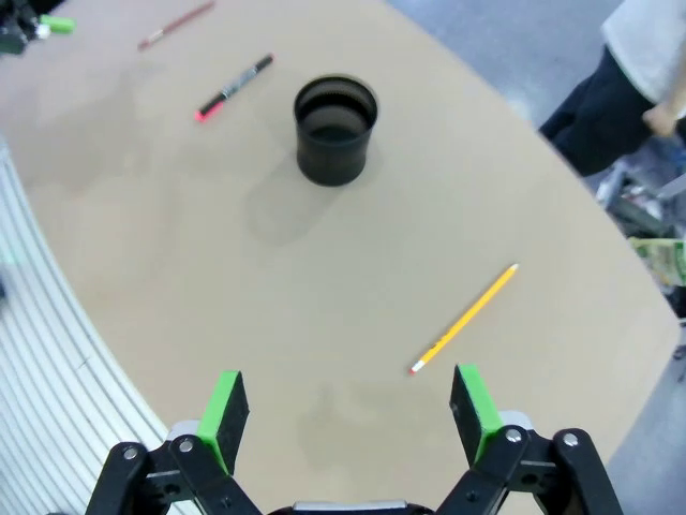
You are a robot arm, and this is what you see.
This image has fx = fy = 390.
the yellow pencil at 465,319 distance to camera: 16.2 inches.
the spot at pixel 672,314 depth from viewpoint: 17.2 inches.
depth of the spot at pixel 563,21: 69.7 inches.
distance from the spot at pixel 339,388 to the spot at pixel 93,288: 12.3 inches.
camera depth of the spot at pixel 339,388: 15.6 inches.
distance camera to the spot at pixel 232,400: 4.9 inches.
